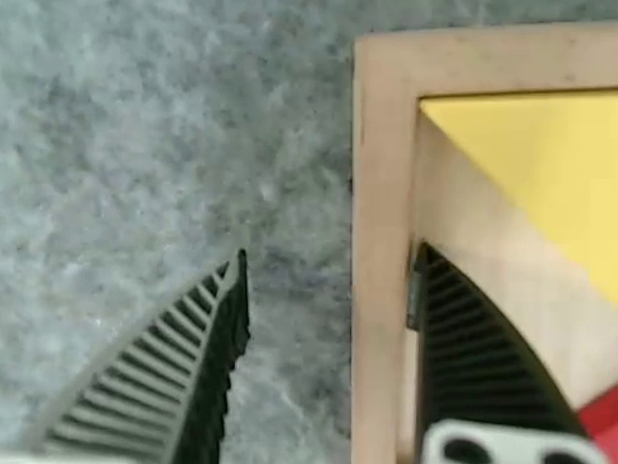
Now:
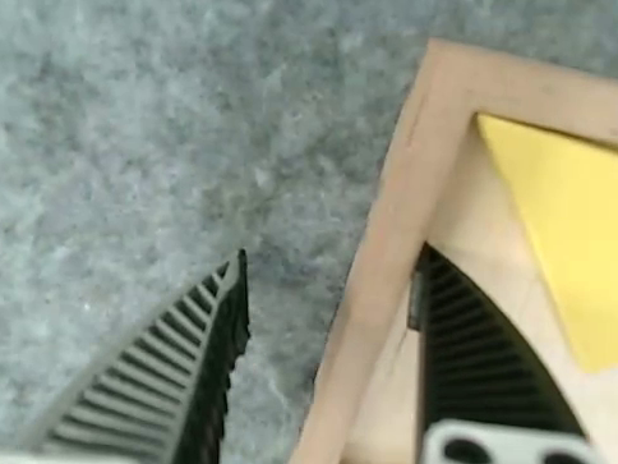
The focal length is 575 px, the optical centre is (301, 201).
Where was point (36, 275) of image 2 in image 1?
[48, 291]
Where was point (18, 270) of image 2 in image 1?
[31, 287]
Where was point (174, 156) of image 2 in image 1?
[180, 173]
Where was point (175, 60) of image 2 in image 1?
[180, 80]
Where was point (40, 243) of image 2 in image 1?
[51, 260]
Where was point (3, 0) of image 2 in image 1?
[13, 27]
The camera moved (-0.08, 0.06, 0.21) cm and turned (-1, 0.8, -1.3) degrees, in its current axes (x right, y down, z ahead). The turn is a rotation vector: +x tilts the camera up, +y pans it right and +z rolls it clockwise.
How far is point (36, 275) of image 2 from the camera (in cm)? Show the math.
Match in image 1: (48, 291)
Lens distortion: small
Corrected for the turn = (48, 291) rotated by (1, -0.8, 1.3) degrees = (37, 275)
Disparity in x = 37 - 36 = 1 px, too small to triangulate
Depth by eye ≈ 11.6 cm
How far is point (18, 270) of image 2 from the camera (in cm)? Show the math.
Match in image 1: (31, 287)
Lens distortion: small
Corrected for the turn = (31, 287) rotated by (1, -0.8, 1.3) degrees = (20, 271)
Disparity in x = 20 - 18 = 2 px, too small to triangulate
Depth by eye ≈ 11.5 cm
